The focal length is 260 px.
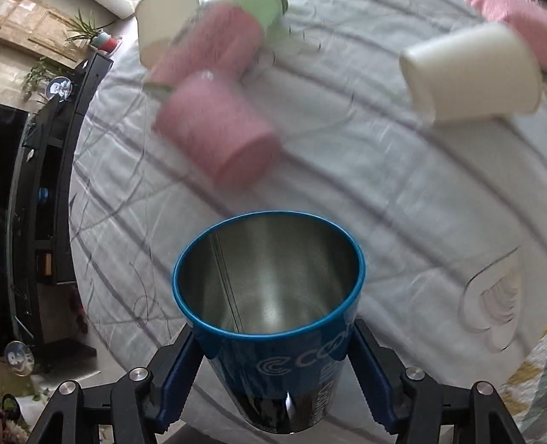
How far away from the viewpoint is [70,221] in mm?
264

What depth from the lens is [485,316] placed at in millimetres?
124

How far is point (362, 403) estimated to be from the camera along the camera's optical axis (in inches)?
5.53

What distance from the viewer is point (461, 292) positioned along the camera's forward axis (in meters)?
0.13

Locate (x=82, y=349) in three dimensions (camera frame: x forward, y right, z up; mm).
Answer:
(1192, -1230, -761)

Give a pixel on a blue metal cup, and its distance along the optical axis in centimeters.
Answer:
(269, 289), 12.8 centimeters

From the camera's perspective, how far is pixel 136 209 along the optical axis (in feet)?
0.72

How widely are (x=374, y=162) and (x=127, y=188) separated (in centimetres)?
21.7

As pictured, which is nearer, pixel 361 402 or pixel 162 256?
pixel 361 402

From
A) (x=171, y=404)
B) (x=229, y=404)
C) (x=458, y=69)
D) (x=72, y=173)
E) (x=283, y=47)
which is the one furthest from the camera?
(x=72, y=173)

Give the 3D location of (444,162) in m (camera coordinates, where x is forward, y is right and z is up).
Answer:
(0.146, 0.114, 0.044)

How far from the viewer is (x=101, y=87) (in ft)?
0.91

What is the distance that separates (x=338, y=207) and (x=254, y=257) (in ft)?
0.23

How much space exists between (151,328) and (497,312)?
10.88 inches

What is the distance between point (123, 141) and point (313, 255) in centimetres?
23.7

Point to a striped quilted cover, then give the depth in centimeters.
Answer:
(406, 204), 15.2 centimeters

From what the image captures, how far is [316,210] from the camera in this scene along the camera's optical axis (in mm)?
170

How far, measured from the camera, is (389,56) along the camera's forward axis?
166mm
